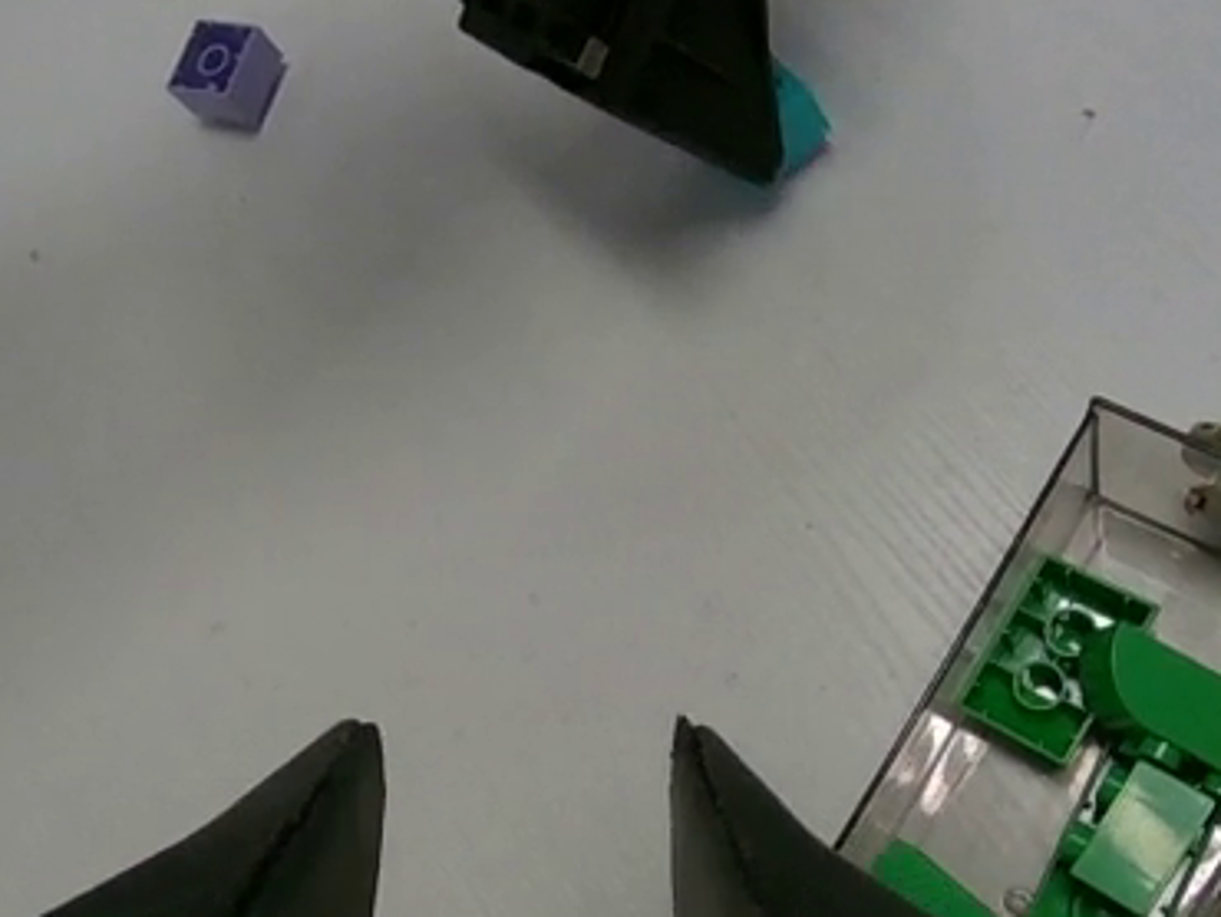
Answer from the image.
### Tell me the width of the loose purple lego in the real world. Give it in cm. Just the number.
4.1

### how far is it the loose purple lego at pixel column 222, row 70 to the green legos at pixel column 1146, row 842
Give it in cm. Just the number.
42.4

